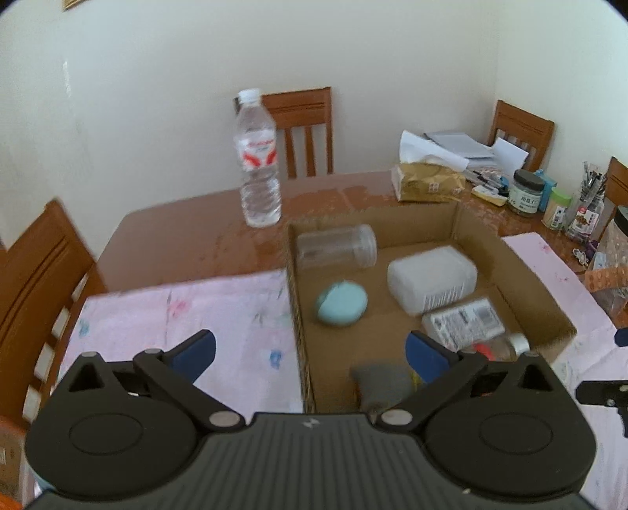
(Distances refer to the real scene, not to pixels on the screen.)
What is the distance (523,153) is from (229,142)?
1323mm

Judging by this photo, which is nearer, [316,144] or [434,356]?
[434,356]

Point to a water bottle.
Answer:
(257,161)

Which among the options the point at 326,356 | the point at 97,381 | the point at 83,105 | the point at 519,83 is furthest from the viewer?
the point at 519,83

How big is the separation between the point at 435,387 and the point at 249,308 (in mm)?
286

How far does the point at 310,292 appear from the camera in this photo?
33.3cm

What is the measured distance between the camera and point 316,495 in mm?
38

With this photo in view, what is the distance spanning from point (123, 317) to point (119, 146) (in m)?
1.064

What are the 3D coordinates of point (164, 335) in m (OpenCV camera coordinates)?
(-0.172, 0.084, 0.307)

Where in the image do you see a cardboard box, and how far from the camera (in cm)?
(471, 227), 35.3 cm

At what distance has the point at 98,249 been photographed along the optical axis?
4.146 ft

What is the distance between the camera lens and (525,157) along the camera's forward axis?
1.003m

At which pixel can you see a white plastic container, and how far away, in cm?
[431, 279], 27.8 cm

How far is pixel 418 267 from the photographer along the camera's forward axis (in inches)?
11.51

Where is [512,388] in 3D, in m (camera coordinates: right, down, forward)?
(0.056, 0.035, 0.061)

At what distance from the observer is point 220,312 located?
0.331 meters

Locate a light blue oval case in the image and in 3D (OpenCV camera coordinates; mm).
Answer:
(341, 303), at (31, 40, 289)

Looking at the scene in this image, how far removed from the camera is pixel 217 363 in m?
0.279

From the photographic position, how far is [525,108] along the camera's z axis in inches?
38.39

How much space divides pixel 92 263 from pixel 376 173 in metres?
0.631
